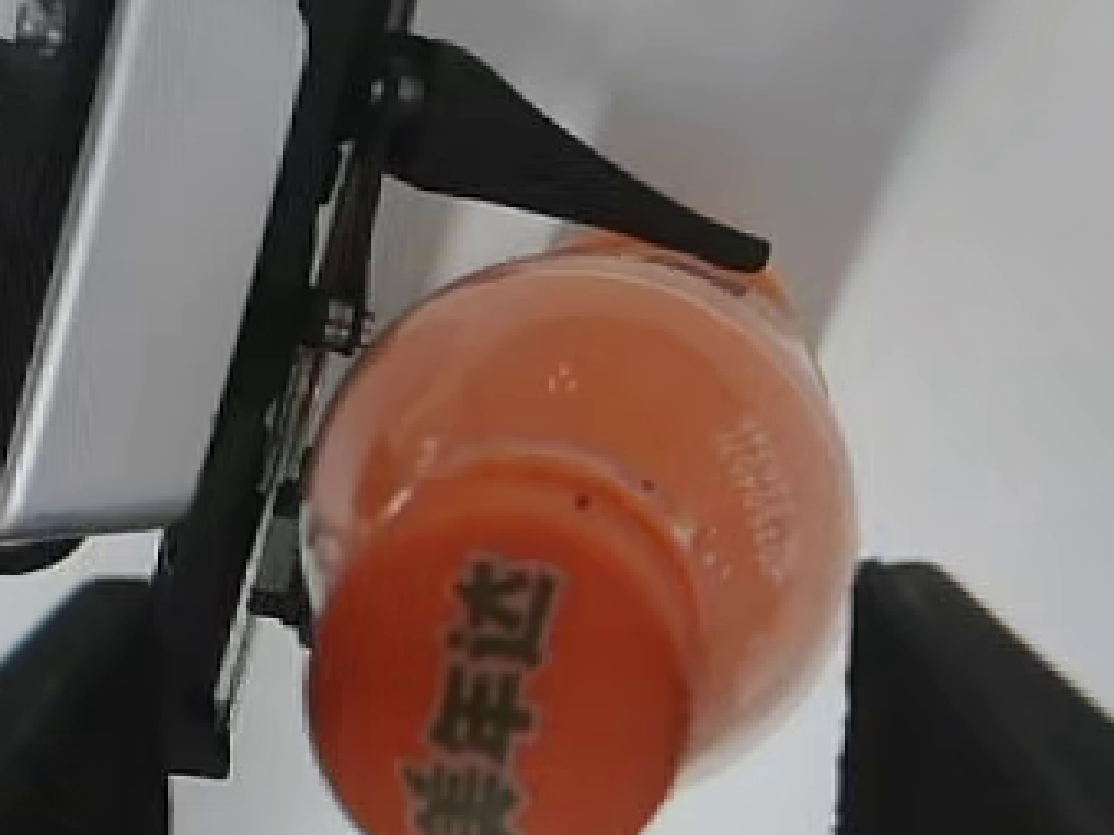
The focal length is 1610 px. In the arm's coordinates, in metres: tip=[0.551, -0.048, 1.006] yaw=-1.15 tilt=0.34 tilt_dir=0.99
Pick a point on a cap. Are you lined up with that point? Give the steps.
Cap: at (504, 718)
Where the gripper would land: (508, 695)
Gap right in the image ≈ 0.000 m
Gap up in the image ≈ 0.000 m
Image right, in the arm's axes = (cos(yaw), sin(yaw)) = (cos(-1.15), sin(-1.15)) = (0.408, -0.913)
Image up, in the arm's axes = (-sin(yaw), cos(yaw)) = (0.913, 0.408)
Move = gap right × image right + gap up × image up = 0.000 × (0.408, -0.913) + 0.000 × (0.913, 0.408) = (0.000, 0.000) m
Target = tip + move = (0.551, -0.048) + (0.000, 0.000) = (0.551, -0.048) m
Length of the move = √(0.000² + 0.000²) = 0.000 m
Lined up (within 0.02 m)? 0.000 < 0.02, so yes
